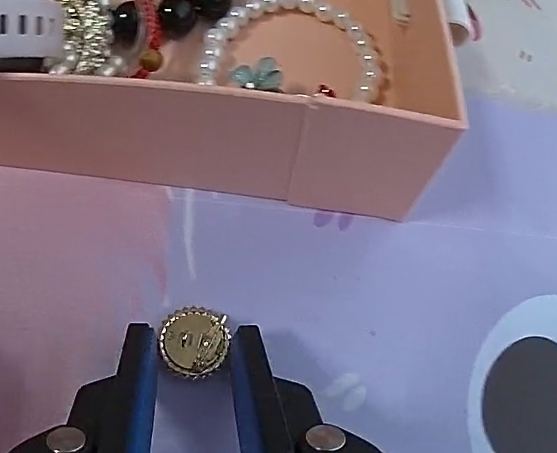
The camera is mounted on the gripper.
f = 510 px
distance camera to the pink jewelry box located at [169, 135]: 4.9 inches
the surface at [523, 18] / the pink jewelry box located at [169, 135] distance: 7.2 inches
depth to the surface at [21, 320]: 5.1 inches
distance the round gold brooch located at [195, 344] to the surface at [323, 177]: 2.2 inches
